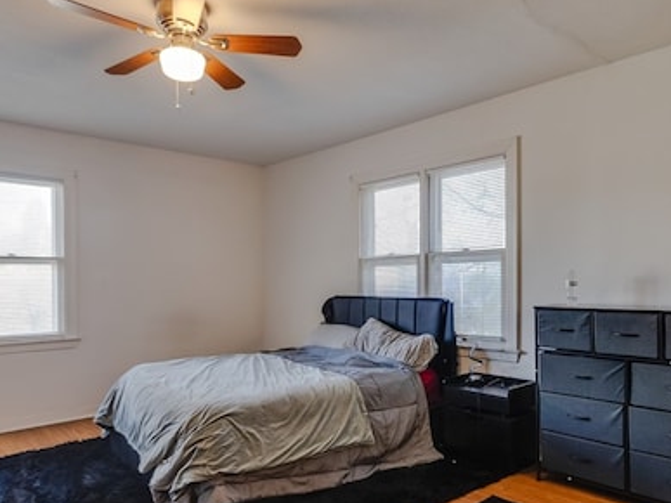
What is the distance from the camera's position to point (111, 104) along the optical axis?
416 cm

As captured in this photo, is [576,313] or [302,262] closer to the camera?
[576,313]

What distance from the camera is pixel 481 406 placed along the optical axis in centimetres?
337

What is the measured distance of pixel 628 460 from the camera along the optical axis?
2.72m

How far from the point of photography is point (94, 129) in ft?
15.7

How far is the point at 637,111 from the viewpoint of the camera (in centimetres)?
319

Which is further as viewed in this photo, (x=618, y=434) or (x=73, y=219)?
(x=73, y=219)

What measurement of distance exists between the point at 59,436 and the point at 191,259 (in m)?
2.12

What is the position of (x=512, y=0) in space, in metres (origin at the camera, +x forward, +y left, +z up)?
(2.62, -0.88, 1.24)

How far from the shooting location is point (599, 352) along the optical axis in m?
2.87

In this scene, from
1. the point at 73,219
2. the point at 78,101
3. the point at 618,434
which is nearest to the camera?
the point at 618,434

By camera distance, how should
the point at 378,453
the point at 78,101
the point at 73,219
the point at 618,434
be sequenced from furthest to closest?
1. the point at 73,219
2. the point at 78,101
3. the point at 378,453
4. the point at 618,434

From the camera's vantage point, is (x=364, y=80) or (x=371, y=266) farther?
(x=371, y=266)

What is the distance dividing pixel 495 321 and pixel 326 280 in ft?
6.58

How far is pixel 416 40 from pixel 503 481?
2.72 metres

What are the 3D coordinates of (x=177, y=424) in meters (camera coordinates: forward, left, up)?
(2.71, 0.83, -0.91)

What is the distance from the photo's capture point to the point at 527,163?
3.73 meters

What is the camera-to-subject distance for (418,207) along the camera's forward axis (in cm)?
453

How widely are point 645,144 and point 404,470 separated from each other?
255cm

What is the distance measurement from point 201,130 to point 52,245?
1711mm

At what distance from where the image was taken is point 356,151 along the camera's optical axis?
16.9 feet

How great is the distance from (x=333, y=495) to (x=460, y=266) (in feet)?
6.83

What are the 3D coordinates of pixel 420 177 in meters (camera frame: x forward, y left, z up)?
(4.48, -0.74, 0.62)
